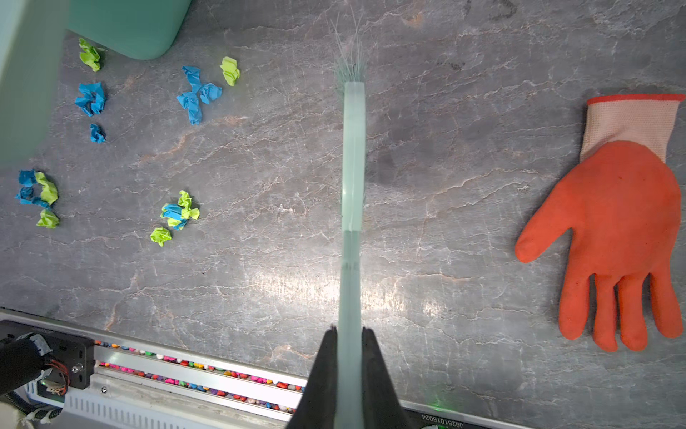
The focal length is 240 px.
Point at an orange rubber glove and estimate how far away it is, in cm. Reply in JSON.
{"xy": [615, 198], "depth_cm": 21.4}
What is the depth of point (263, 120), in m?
0.297
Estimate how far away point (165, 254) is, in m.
0.335
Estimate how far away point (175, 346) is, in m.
0.341
